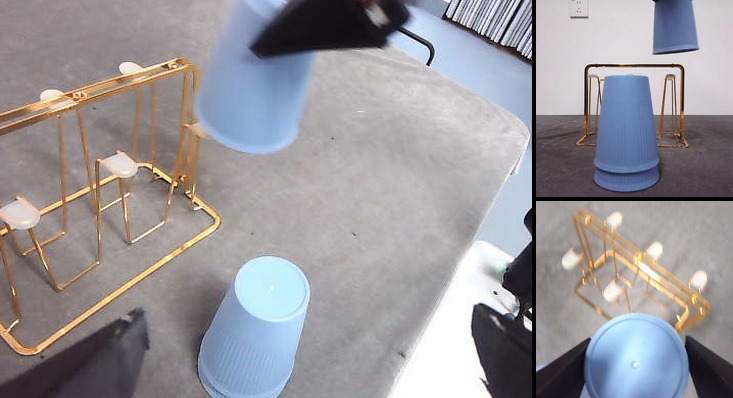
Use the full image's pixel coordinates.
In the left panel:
Operator: how much sideways and how much vertical for the gripper to target the lifted cup at (251, 66)
[a] left: 4.0 centimeters / up: 5.1 centimeters
[b] right: 4.0 centimeters / down: 5.1 centimeters
[c] right: 4.0 centimeters / up: 5.1 centimeters
[d] left: 4.0 centimeters / down: 5.1 centimeters
Robot: [a]
Operator: Forward distance along the gripper's pointing direction, fingertips to the stand at (121, 166)?
[a] 5.6 centimeters
[b] 24.1 centimeters
[c] 11.6 centimeters
[d] 2.7 centimeters
Robot: [b]
Operator: I'd like the distance from the camera to the lifted cup at (251, 66).
[a] 16.6 centimeters
[b] 30.5 centimeters
Robot: [b]
Operator: How far should the hand move laterally to line up with the stand at (121, 166)?
[a] right: 14.7 centimeters
[b] left: 14.7 centimeters
Robot: [b]
